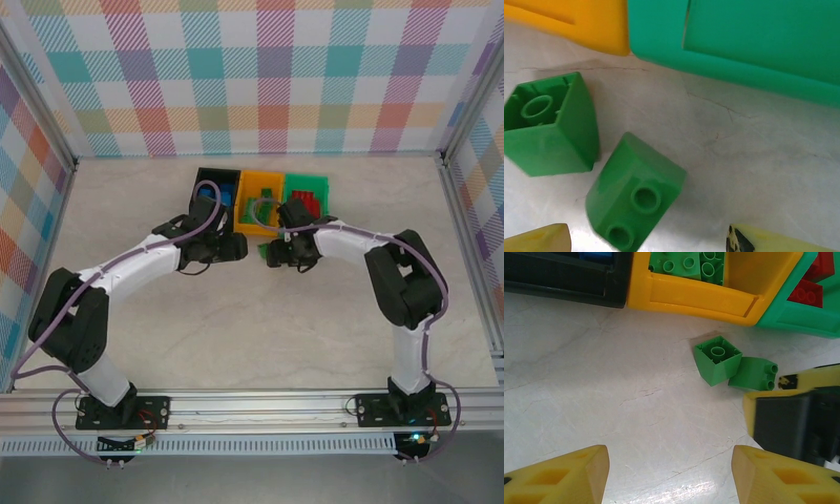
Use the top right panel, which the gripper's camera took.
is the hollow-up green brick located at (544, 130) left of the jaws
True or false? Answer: true
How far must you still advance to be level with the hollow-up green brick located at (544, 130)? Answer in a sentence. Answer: The axial distance from the jaws to the hollow-up green brick located at (544, 130) is 11 mm.
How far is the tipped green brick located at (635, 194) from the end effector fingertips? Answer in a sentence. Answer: The tipped green brick located at (635, 194) sits 27 mm from the gripper's fingertips.
